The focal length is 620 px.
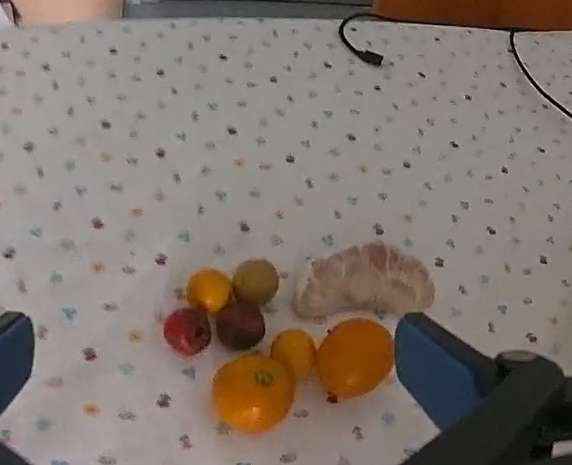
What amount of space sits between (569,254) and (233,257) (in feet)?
0.828

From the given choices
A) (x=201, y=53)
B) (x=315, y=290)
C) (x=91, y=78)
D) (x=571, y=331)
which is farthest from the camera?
(x=201, y=53)

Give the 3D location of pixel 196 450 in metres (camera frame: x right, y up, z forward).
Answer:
(-0.042, -0.108, 0.291)

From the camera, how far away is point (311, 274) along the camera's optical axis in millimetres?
354

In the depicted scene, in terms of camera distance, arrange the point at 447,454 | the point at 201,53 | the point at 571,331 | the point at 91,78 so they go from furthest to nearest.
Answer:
the point at 201,53, the point at 91,78, the point at 571,331, the point at 447,454

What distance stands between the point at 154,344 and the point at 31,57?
261 mm

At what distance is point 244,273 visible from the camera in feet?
1.111

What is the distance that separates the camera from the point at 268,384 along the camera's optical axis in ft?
0.947

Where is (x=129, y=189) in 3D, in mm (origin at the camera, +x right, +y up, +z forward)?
(-98, 27, 383)

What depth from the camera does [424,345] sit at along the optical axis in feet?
0.424

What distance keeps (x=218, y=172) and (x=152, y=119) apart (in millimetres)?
65

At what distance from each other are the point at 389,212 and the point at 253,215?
0.310 feet

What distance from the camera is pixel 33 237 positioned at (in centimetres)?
34.3

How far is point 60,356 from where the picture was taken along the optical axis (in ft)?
0.995

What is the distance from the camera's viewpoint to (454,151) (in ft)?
1.553

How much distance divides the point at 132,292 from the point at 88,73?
0.642ft

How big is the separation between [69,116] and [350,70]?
0.237m

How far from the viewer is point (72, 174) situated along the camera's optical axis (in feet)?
1.243

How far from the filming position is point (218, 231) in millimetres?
376

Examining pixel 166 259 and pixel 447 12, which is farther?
pixel 447 12

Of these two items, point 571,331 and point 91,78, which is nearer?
point 571,331

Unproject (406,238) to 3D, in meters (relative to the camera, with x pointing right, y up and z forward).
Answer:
(0.080, -0.005, 0.407)

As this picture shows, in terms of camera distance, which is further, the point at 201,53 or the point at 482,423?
the point at 201,53
